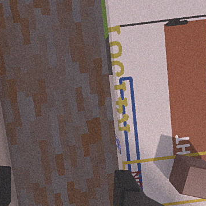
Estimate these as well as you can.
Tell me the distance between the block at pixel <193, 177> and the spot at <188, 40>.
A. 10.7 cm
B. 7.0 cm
A
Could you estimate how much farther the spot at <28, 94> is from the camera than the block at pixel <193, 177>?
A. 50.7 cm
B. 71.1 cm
B
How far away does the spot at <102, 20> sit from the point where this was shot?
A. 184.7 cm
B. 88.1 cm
B
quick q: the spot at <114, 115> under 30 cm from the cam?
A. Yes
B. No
A
